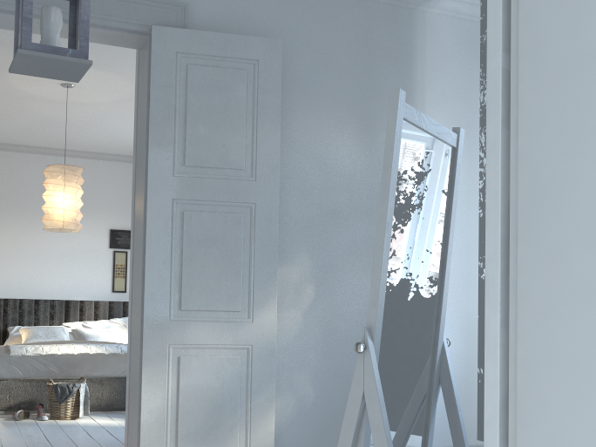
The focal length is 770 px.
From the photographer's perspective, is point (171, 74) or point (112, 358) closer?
point (171, 74)

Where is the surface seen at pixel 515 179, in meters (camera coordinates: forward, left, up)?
(1.31, -0.36, 0.07)

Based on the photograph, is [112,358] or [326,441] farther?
[112,358]

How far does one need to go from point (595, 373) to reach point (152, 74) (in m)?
3.15

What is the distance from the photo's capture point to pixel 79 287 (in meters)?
9.10

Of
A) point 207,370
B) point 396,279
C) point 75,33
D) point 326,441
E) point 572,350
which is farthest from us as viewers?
point 326,441

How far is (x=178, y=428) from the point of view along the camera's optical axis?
3.71m

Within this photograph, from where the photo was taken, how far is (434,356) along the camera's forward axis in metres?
2.28

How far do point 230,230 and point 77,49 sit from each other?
156cm

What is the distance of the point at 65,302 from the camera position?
29.1 ft

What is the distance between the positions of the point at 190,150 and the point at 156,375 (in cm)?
112

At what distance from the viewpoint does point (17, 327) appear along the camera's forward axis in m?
8.53

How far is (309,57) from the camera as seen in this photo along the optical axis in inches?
170

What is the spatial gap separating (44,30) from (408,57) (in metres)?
2.60

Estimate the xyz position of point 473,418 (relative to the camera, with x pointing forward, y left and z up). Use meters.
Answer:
(4.52, -1.04, -1.15)

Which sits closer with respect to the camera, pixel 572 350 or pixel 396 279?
pixel 572 350

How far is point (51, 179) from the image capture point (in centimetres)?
632

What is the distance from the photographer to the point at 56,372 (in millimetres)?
6806

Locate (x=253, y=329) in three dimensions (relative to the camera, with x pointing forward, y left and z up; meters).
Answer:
(3.86, 0.22, -0.54)

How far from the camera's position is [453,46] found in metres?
4.72

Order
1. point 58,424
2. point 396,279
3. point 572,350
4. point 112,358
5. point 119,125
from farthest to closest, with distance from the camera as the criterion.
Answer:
1. point 119,125
2. point 112,358
3. point 58,424
4. point 396,279
5. point 572,350

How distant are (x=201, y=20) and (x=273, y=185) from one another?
94 cm

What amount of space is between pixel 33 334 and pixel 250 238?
4990 millimetres
